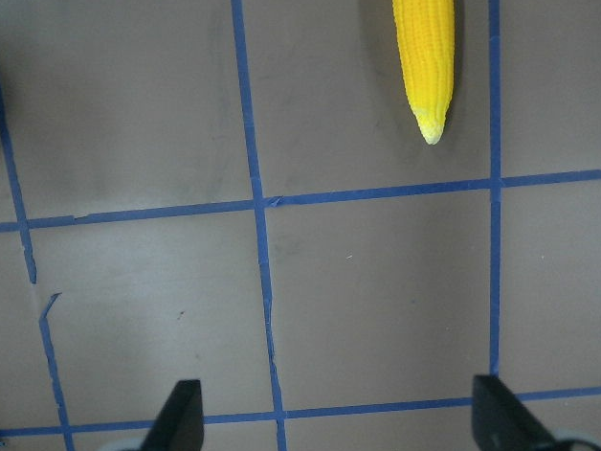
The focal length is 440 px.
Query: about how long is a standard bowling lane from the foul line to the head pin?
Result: 60 feet, about 18.3 m
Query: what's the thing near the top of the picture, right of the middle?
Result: a yellow ear of corn
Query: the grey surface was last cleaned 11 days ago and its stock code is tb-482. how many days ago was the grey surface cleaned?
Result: it was last cleaned 11 days ago.
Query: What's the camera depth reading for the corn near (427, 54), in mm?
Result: 377
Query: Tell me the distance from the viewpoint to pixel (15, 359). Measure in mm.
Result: 487
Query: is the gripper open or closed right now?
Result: it's open, with its two fingers spread wide apart.
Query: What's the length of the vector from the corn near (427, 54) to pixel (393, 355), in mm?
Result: 304
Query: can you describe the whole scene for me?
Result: it's a plain grey surface marked with a grid of blue lines, some of them a bit broken on the left. a single yellow item sits near the top, partly cut off by the edge of the photo. two dark gripper fingers poke in at the bottom.
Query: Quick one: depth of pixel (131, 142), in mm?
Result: 437
